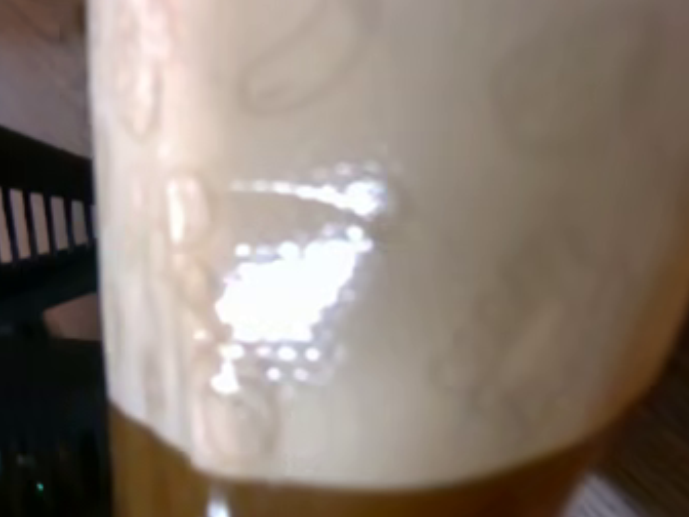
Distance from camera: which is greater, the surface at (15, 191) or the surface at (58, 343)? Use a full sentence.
Between the surface at (15, 191) and the surface at (58, 343), the object deeper in the scene is the surface at (15, 191).
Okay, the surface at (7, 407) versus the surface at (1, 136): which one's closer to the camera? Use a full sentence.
In the depth comparison of the surface at (7, 407) and the surface at (1, 136), the closer one is the surface at (7, 407).
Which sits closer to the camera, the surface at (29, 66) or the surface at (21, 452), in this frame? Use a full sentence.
Comparing the surface at (29, 66) with the surface at (21, 452), the nearer to the camera is the surface at (21, 452).
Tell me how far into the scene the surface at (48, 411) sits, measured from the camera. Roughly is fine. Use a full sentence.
Looking through the camera, the surface at (48, 411) is about 10 cm away.
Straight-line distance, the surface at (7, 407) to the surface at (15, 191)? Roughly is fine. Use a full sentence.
The straight-line distance between the surface at (7, 407) and the surface at (15, 191) is 9 cm.
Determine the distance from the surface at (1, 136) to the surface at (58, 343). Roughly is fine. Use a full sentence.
Between the surface at (1, 136) and the surface at (58, 343), the distance is 7 cm.
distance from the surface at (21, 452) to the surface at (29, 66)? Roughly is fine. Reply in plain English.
Straight-line distance, the surface at (21, 452) to the surface at (29, 66): 30 cm.
